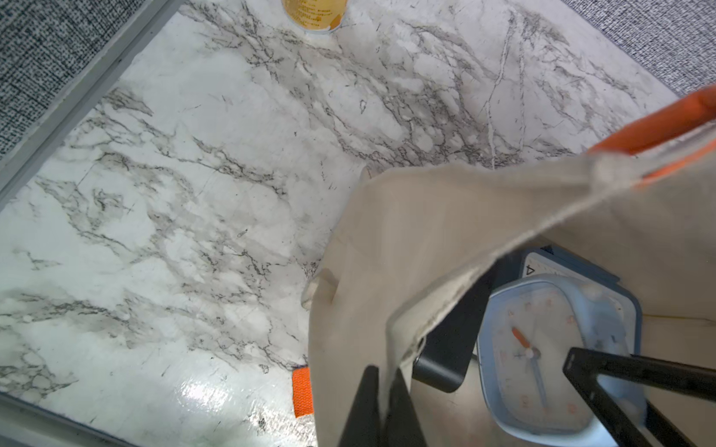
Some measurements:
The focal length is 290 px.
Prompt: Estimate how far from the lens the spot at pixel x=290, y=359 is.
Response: It's 28.0 centimetres away.

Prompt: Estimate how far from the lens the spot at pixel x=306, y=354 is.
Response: It's 28.3 centimetres away.

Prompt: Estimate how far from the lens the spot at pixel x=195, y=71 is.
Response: It's 29.9 centimetres away.

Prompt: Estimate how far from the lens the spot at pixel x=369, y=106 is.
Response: It's 33.1 centimetres away.

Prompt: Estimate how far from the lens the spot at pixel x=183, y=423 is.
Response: It's 25.8 centimetres away.

